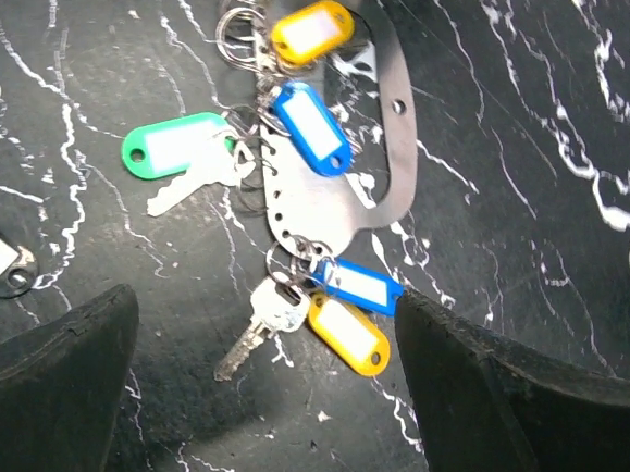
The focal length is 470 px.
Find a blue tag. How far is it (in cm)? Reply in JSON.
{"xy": [317, 134], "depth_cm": 21.8}
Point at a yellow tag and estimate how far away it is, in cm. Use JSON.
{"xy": [343, 326], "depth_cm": 21.2}
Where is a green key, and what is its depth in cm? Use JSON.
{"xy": [160, 145], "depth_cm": 20.2}
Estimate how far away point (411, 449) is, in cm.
22.0
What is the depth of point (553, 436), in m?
0.066
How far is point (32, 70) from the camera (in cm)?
19.6
